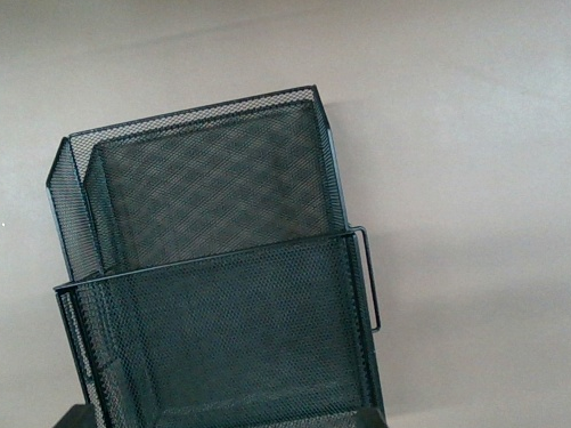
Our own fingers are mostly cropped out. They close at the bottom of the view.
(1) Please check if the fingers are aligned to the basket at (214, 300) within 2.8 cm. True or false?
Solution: false
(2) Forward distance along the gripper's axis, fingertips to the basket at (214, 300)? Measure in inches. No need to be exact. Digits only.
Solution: 13
